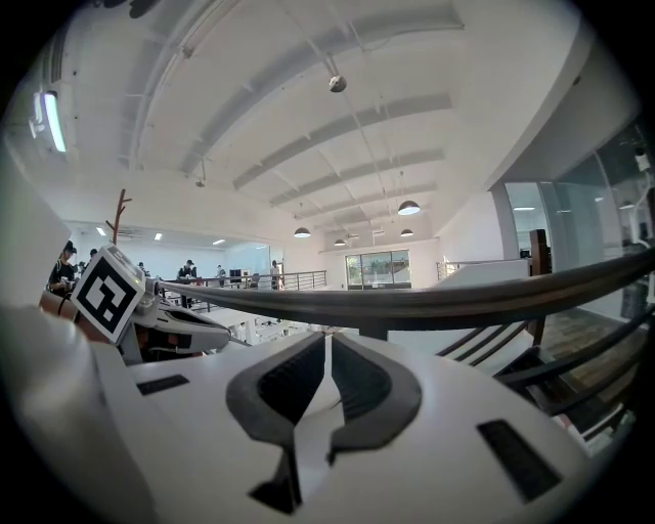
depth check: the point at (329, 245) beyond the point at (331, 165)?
yes
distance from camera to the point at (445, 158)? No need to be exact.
I'd say 2.7 m.
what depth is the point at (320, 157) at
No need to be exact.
Looks like 3.4 m.
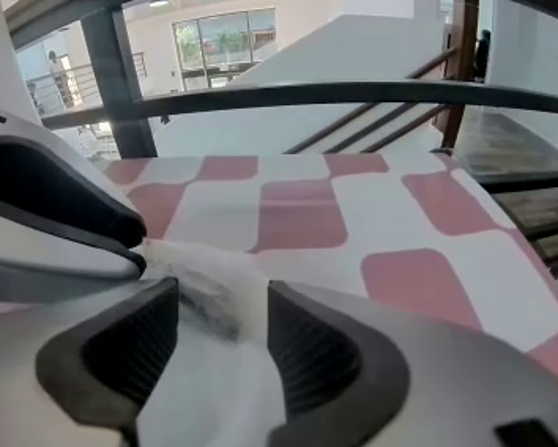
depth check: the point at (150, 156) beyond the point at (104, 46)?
yes
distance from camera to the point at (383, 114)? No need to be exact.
I'd say 1.7 m.
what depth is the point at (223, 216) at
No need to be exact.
Looks like 0.2 m.
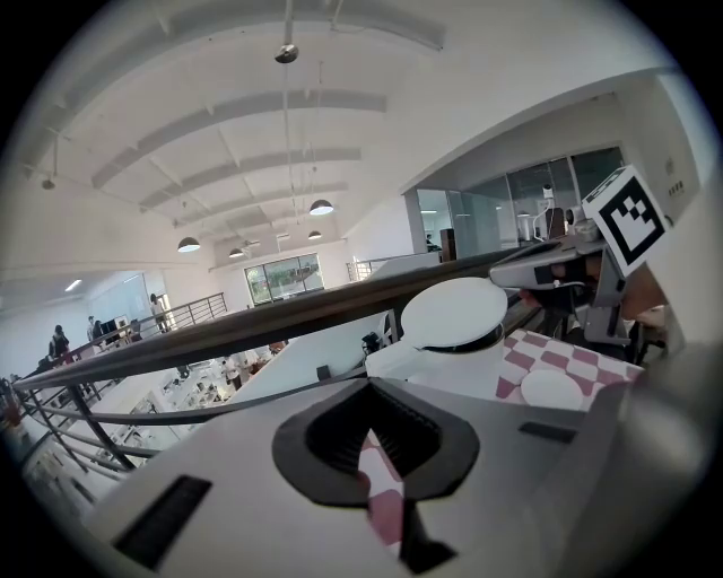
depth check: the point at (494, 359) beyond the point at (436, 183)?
no
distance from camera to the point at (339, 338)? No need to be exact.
I'd say 2.0 m.
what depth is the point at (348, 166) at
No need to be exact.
Looks like 3.8 m.
